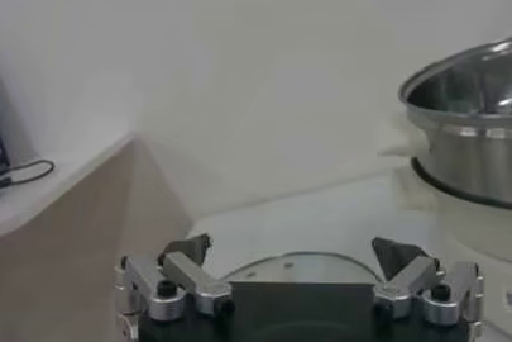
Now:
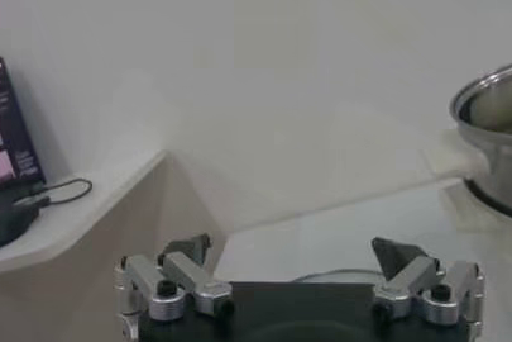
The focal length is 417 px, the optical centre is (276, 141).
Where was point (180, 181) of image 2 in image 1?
[147, 166]
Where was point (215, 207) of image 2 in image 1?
[182, 192]
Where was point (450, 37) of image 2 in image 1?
[414, 28]
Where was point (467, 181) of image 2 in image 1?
[412, 161]
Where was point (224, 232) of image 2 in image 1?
[191, 217]
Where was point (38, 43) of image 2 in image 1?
[3, 23]
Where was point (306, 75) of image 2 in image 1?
[273, 62]
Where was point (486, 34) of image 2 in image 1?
[448, 26]
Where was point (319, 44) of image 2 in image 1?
[286, 32]
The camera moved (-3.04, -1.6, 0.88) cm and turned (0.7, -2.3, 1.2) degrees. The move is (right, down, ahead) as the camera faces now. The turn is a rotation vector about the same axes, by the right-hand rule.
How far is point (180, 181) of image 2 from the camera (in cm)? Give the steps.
Match in image 1: (147, 166)
Lens distortion: small
With the camera's turn undone = (147, 166) rotated by (-0.7, 2.3, -1.2) degrees = (166, 173)
Parallax in x = 166 − 180 = -14 px
Pixels from centre = 166 − 276 = -110 px
Depth = (focal length × move right − pixels from centre × move ahead) ÷ parallax = (417 × (-3.04) − (-110) × 0.88) ÷ (-14) = (-1267.68 − (-96.8)) ÷ (-14) = -1170.88 ÷ (-14) = 83.6 cm
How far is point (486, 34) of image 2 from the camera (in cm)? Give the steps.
Match in image 1: (448, 26)
Lens distortion: small
With the camera's turn undone = (448, 26) rotated by (-0.7, 2.3, -1.2) degrees = (465, 26)
Parallax in x = 465 − 486 = -21 px
Pixels from centre = 465 − 276 = 189 px
Depth = (focal length × move right − pixels from centre × move ahead) ÷ parallax = (417 × (-3.04) − 189 × 0.88) ÷ (-21) = (-1267.68 − 166.32) ÷ (-21) = -1434 ÷ (-21) = 68.3 cm
